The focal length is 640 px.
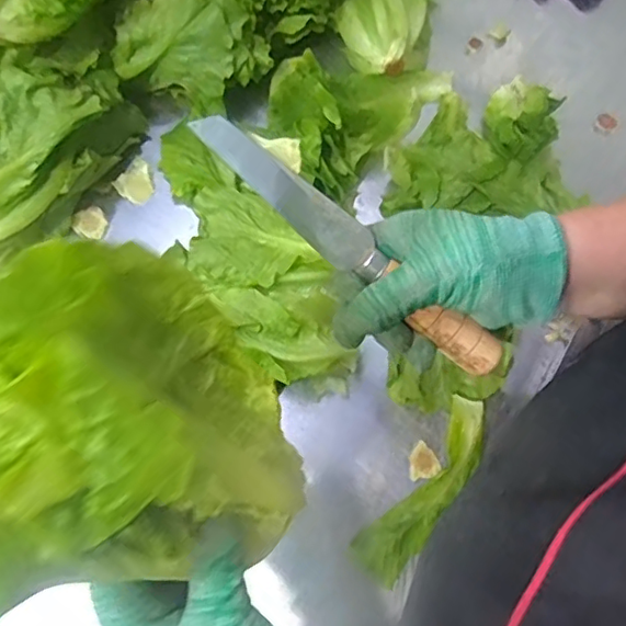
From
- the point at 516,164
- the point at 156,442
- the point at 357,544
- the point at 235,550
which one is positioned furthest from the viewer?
the point at 516,164

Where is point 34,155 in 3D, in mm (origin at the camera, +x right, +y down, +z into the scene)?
(-195, -110, 460)

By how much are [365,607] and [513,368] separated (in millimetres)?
213

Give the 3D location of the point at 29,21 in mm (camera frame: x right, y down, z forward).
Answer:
(-186, -191, 434)

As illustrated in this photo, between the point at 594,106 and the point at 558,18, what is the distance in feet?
0.329

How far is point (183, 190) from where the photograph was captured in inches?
20.45

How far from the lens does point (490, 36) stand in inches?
22.92

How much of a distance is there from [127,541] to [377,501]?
26.8 centimetres

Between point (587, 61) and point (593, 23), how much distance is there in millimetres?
43

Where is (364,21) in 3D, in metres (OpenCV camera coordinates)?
(0.043, -0.239, 0.529)

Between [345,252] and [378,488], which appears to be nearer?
[345,252]

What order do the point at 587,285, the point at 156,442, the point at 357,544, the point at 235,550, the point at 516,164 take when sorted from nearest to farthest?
the point at 156,442 < the point at 235,550 < the point at 587,285 < the point at 357,544 < the point at 516,164

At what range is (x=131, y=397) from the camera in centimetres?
21.8

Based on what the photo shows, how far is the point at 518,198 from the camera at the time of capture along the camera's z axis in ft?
1.639

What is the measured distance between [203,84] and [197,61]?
17mm

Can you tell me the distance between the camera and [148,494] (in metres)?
0.219

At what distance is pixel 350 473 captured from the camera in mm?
471

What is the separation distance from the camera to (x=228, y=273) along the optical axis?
1.599 feet

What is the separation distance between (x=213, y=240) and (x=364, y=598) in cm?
28.4

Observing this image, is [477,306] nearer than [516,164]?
Yes

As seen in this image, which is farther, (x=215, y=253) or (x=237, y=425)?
(x=215, y=253)

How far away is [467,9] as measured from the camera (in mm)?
624

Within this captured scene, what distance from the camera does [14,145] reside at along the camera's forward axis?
0.470 metres
